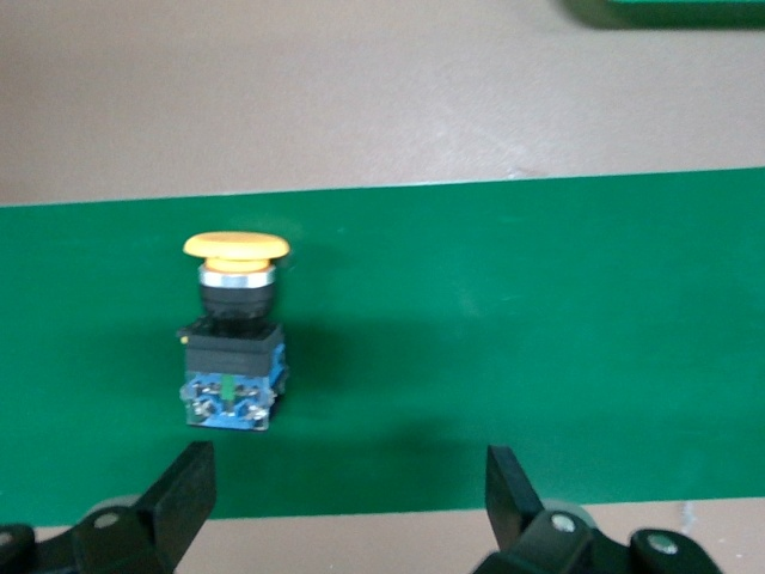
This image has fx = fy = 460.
**Question:** I want to know the distance between the gripper fingertips and the yellow-capped button. Reply in plain English.
**Answer:** The yellow-capped button is located 3.6 in from the end effector's fingertips.

